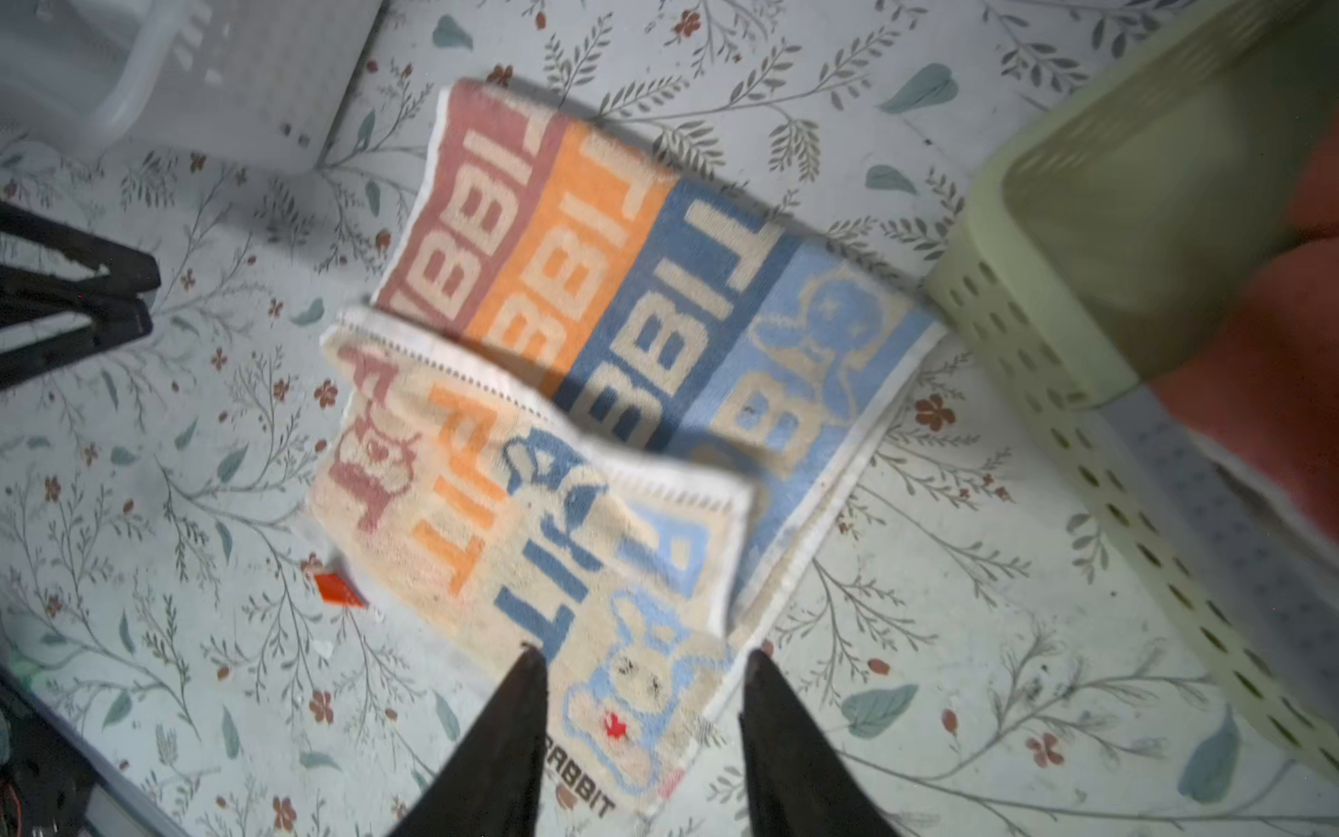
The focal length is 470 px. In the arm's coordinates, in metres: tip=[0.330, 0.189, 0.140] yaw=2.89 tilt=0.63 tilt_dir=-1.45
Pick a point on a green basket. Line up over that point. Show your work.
Green basket: at (1123, 219)
Spot straight below the gripper: (711, 560)
Error right in the picture ≈ 0.164 m
Error up in the picture ≈ 0.127 m
Picture right, in the arm's axes = (cos(yaw), sin(yaw)) = (cos(2.89), sin(2.89)) = (-0.969, 0.249)
Picture up, in the arm's axes = (-sin(yaw), cos(yaw)) = (-0.249, -0.969)
Move = error right * picture right + error up * picture up = 0.164 * (-0.969, 0.249) + 0.127 * (-0.249, -0.969) = (-0.191, -0.082) m
Target = tip + move = (0.330, 0.189) + (-0.191, -0.082) = (0.139, 0.107) m
Distance to move = sqrt((-0.191)^2 + (-0.082)^2) = 0.208 m
Lined up before the move (within 0.02 m)? 0.208 >= 0.02, so no
